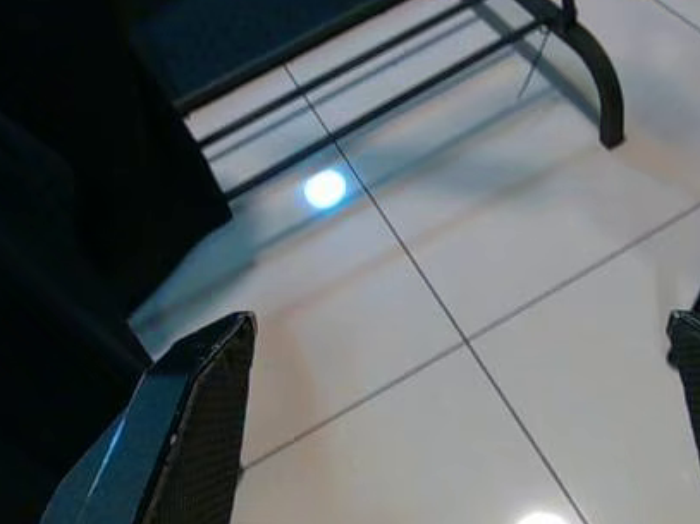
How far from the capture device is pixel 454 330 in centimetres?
87.5

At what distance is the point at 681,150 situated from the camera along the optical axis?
91.8 centimetres

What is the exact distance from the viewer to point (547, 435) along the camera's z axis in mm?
776

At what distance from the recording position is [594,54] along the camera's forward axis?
872 millimetres

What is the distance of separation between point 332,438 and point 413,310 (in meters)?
0.19

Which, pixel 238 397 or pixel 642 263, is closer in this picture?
pixel 238 397

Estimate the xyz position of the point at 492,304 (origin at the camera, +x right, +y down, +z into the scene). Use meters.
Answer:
(0.182, 0.053, 0.877)

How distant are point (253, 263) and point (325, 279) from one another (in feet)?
0.39

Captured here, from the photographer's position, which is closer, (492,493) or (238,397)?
(238,397)

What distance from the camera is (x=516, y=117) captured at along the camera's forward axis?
1034 millimetres

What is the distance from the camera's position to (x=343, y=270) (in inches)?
38.14

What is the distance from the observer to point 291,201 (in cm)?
106.3

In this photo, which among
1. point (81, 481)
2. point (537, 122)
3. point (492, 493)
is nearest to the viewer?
point (81, 481)

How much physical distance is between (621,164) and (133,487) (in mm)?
958

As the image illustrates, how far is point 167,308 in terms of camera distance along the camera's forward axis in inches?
40.09

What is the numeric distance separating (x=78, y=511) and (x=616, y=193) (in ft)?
3.05

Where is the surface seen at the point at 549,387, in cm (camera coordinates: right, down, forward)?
(23.3, 14.5, 80.3)

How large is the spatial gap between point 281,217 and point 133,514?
0.99 meters

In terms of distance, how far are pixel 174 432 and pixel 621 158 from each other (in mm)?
959

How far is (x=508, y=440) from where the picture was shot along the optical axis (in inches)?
30.91

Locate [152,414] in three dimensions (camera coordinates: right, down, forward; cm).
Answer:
(-2.3, 1.8, 8.6)

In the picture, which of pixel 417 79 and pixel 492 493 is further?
pixel 417 79

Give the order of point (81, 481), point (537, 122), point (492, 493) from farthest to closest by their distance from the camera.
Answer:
point (537, 122) > point (492, 493) > point (81, 481)
